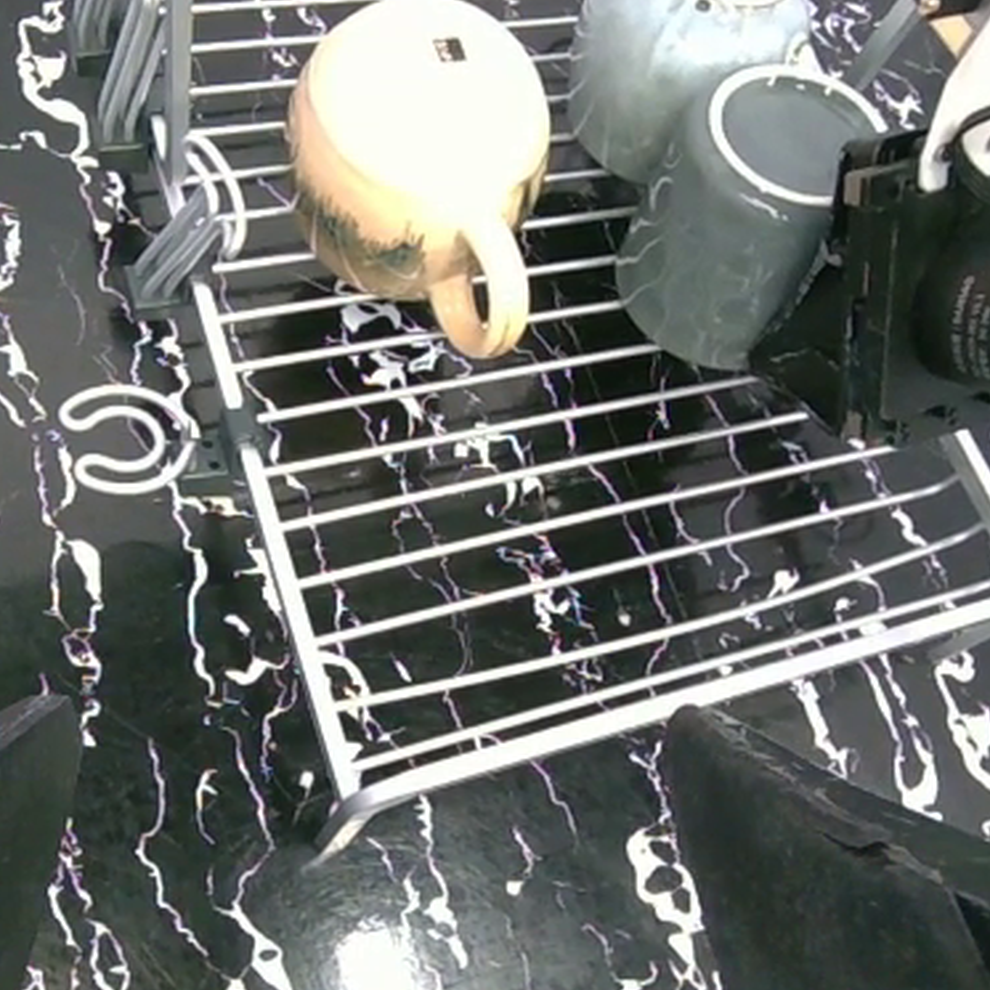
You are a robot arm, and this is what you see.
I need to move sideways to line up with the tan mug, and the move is 1 cm to the right.
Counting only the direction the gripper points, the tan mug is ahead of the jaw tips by 28 cm.
